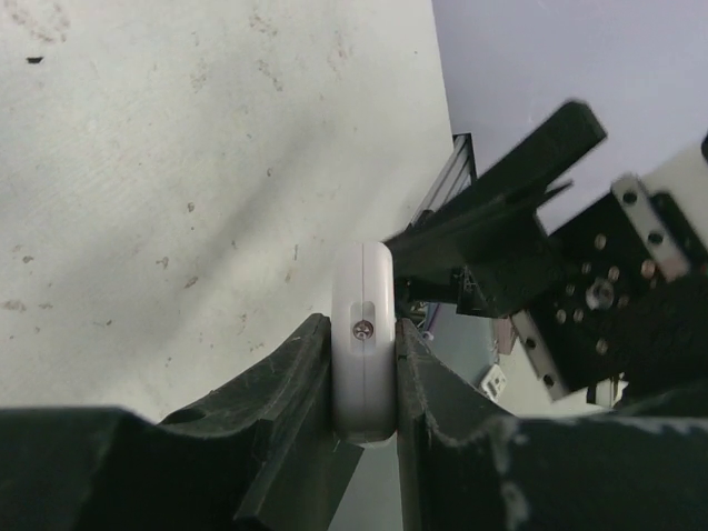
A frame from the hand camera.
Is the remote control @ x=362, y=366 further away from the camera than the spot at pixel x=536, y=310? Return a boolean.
false
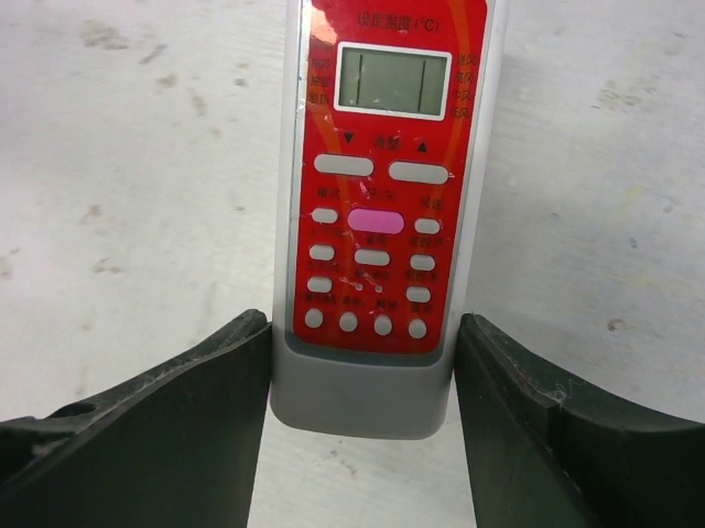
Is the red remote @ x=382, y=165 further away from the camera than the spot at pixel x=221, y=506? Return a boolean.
true
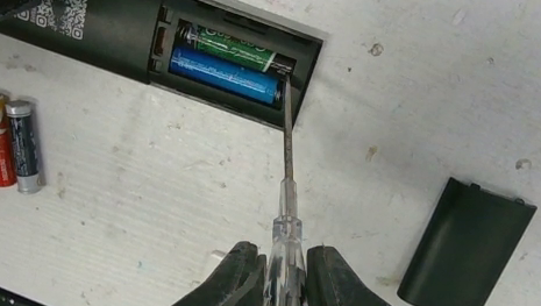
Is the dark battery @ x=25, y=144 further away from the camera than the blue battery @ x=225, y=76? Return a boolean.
true
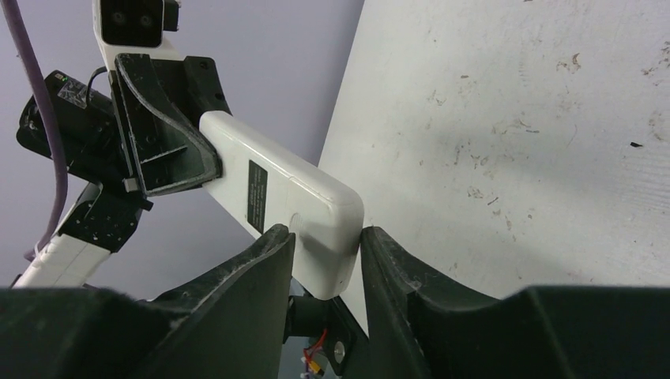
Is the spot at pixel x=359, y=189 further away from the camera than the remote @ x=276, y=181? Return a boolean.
true
